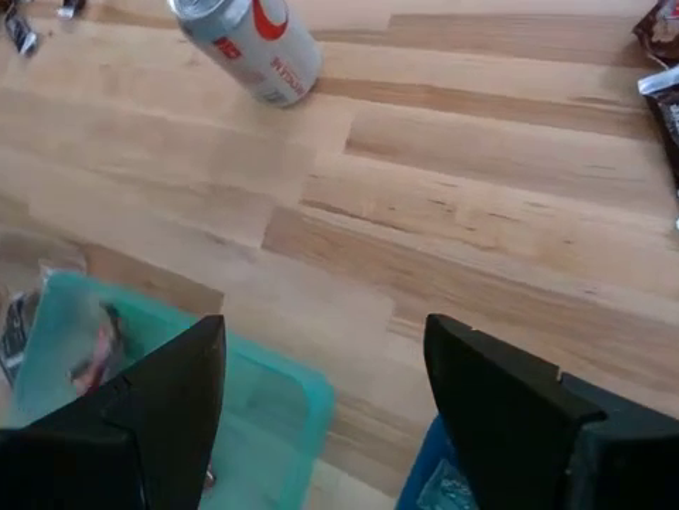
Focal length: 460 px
<question>Camera's-eye view: which sideways move, right or left, would risk hitting the maroon-brown candy bar at (674, 89)?
A: right
B: left</question>
<answer>A</answer>
<question>For someone standing behind the camera and facing the same way, is the silver-and-red can at (246, 33) to their left or right of the maroon-brown candy bar at (674, 89)?
A: left
B: right</question>
<answer>A</answer>
